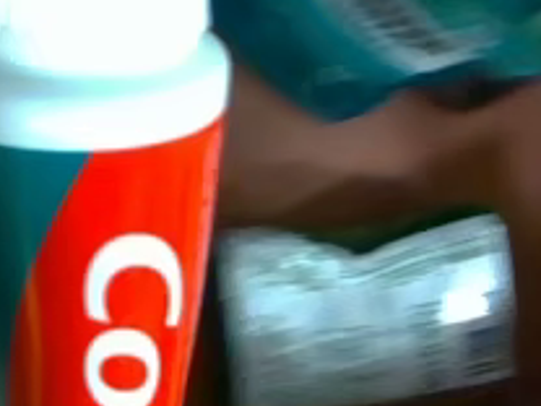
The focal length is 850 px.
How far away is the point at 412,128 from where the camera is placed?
11.77 inches

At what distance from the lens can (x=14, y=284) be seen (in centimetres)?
5.6

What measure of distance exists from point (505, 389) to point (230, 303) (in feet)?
0.362

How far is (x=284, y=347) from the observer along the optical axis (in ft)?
0.826

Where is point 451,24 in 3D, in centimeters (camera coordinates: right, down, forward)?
(3.5, -3.6, 18.3)

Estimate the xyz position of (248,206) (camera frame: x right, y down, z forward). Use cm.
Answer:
(-0.8, 0.1, 28.0)

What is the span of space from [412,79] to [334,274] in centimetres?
6.3

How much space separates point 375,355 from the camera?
26.0 cm

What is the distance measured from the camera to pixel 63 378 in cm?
5.9

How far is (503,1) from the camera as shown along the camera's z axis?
16.9 cm

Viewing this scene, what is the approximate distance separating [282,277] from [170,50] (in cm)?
20.0

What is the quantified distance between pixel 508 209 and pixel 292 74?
9.8cm

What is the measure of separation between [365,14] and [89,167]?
0.159 meters

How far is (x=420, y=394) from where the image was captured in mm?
267

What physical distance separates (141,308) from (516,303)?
27.0 cm

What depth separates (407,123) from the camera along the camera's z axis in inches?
11.75

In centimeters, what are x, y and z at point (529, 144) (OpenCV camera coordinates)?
(8.6, -2.0, 31.3)

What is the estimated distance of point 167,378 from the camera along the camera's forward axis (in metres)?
0.062
